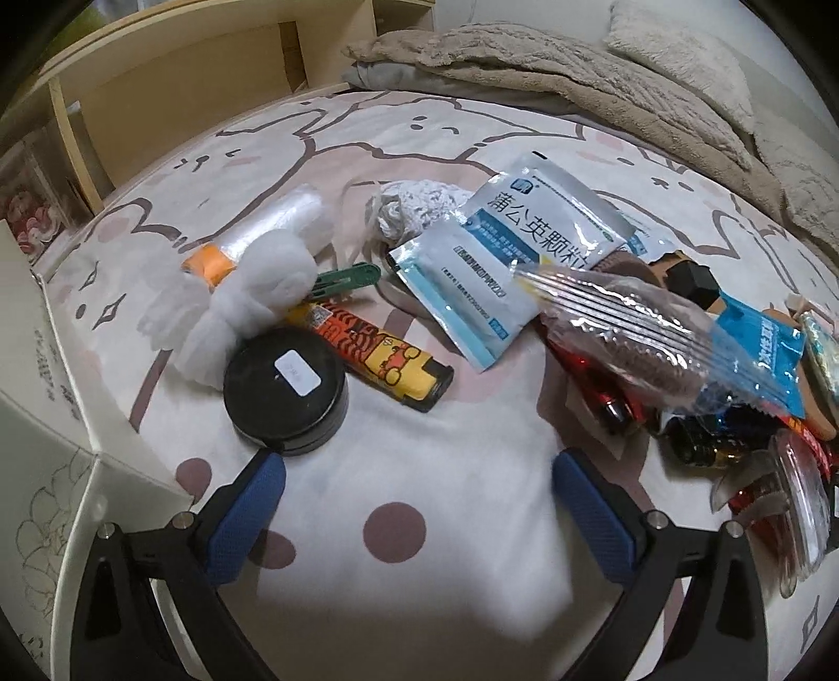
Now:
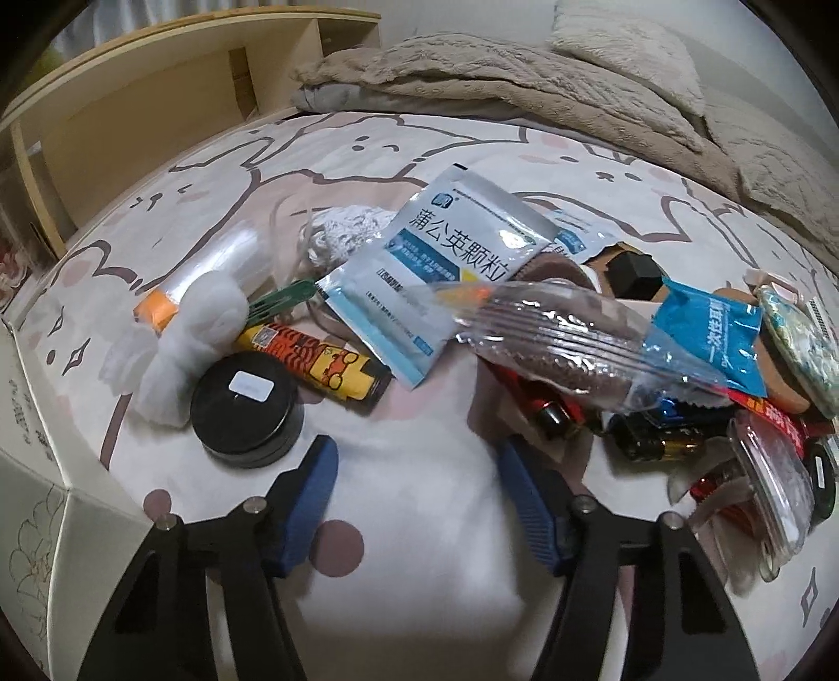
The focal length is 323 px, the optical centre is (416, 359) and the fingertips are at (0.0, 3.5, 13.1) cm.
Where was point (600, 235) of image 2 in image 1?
[660, 241]
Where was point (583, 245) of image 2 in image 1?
[645, 249]
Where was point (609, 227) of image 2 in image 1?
[667, 234]
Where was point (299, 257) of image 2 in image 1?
[367, 227]
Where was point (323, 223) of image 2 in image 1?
[397, 194]
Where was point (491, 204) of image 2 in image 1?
[570, 196]
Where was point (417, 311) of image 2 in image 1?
[495, 292]
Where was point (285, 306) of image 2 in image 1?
[344, 287]
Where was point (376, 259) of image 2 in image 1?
[453, 235]
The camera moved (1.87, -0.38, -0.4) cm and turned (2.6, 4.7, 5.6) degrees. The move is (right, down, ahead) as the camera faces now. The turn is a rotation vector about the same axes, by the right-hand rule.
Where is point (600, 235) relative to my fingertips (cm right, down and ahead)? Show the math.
In image 1: (660, 241)
Lens distortion: too large to triangulate
Estimated depth ≈ 18.7 cm
Right of the camera ≈ 12.9 cm
Down from the camera ≈ -8.7 cm
From the fingertips = (right, down, depth) − fingertips = (12.9, -8.7, 18.7) − (0.0, 3.5, 13.1) = (12.9, -12.2, 5.6) cm
Between the fingers? no
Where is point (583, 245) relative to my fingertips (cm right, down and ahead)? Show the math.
In image 1: (645, 249)
Lens distortion: too large to triangulate
Estimated depth ≈ 18.3 cm
Right of the camera ≈ 11.1 cm
Down from the camera ≈ -7.5 cm
From the fingertips = (right, down, depth) − fingertips = (11.1, -7.5, 18.3) − (0.0, 3.5, 13.1) = (11.1, -11.0, 5.2) cm
Between the fingers? no
